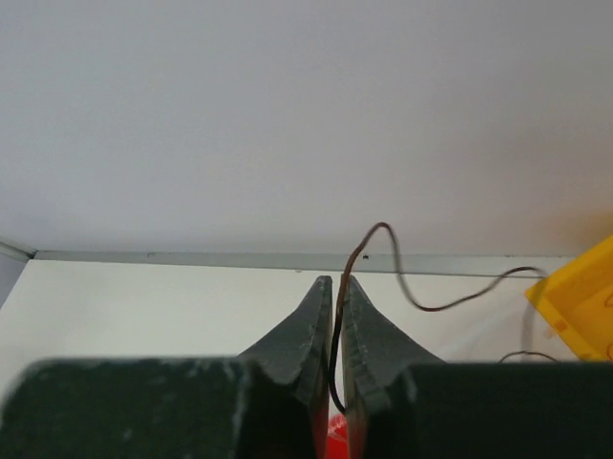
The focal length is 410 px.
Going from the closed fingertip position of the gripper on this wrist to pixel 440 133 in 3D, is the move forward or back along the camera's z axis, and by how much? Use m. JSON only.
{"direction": "forward", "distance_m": 0.115}

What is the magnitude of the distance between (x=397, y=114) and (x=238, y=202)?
0.231m

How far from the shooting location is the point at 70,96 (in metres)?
0.342

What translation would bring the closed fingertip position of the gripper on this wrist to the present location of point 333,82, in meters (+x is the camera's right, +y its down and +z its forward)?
(0.006, -0.108, 0.100)

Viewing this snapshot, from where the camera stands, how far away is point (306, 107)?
0.907 ft

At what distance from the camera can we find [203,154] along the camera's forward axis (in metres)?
0.370

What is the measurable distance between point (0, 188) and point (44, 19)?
427mm

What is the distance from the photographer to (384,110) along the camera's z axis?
0.848 ft

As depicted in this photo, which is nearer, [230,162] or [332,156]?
[332,156]

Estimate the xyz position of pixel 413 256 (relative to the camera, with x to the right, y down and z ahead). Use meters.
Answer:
(0.121, 0.031, 0.458)

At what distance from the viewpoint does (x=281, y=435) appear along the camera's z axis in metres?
0.047

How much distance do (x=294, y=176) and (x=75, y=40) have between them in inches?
7.12

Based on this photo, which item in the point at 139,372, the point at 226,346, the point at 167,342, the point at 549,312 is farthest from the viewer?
the point at 167,342

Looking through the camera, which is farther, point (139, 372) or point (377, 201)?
point (377, 201)

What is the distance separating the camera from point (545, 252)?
377 mm

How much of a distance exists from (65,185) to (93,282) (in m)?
0.284

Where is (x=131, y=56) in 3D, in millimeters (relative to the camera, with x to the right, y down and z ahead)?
(-113, -113, 279)

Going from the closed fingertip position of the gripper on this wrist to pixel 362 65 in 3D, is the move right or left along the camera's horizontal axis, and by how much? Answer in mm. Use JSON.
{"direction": "right", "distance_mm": 21}

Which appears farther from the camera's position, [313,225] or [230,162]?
[313,225]

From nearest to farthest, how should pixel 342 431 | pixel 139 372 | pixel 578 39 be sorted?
pixel 139 372 → pixel 578 39 → pixel 342 431

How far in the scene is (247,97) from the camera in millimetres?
284

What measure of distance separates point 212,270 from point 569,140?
1.603 feet

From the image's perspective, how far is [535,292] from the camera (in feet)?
0.962

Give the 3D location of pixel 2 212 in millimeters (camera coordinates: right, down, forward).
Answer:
(-491, -27, 707)

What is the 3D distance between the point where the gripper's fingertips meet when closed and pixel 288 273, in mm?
386

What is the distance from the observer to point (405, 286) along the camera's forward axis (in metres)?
0.438

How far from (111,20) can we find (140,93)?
65 millimetres
